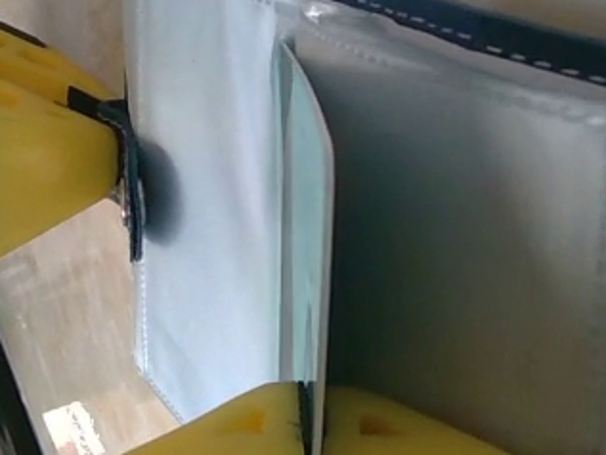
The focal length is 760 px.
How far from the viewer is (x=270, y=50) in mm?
112

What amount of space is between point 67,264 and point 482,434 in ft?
0.627

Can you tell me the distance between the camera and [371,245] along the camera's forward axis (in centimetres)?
10.2

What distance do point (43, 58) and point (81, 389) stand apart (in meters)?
0.132

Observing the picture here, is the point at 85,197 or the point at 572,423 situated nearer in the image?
the point at 572,423

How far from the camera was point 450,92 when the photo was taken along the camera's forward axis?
0.085 meters

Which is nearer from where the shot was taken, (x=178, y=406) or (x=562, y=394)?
(x=562, y=394)

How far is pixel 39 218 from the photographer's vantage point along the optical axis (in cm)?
15.5

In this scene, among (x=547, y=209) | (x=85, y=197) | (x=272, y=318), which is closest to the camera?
(x=547, y=209)

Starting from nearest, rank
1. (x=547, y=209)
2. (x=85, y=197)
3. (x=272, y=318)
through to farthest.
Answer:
(x=547, y=209) → (x=272, y=318) → (x=85, y=197)

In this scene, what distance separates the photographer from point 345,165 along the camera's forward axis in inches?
4.07

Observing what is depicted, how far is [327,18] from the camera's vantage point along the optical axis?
10.0cm

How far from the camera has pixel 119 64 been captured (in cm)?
18.1

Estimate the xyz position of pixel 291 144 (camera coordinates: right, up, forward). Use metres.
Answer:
(-0.002, 0.012, 0.111)

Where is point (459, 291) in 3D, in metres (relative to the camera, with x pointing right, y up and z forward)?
(0.019, -0.007, 0.090)

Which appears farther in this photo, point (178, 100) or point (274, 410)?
point (178, 100)

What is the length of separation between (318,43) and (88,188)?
0.252 ft

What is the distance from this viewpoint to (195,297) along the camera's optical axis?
0.149 meters

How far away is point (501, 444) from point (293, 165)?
0.154ft

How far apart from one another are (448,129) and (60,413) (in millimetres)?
262

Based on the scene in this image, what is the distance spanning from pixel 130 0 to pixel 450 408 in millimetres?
100

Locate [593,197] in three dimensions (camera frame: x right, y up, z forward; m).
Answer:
(0.028, 0.003, 0.072)

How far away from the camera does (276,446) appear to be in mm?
77
